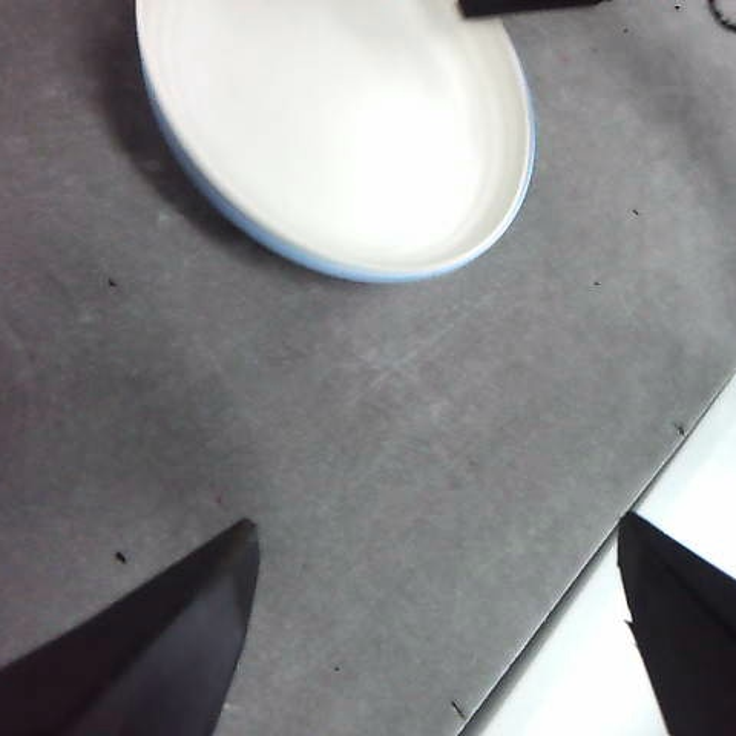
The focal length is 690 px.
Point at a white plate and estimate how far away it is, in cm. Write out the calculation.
Pixel: (359, 131)
Edge pixels: (169, 140), (532, 140)
Apparent size = 532 − 169 = 363 px
Physical size ≈ 20.4 cm
Depth = focal length × physical size ÷ apparent size = 690 × 20.4 ÷ 363 = 38.8 cm
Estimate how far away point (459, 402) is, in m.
0.373
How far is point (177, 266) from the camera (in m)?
0.331
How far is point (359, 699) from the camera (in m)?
0.296
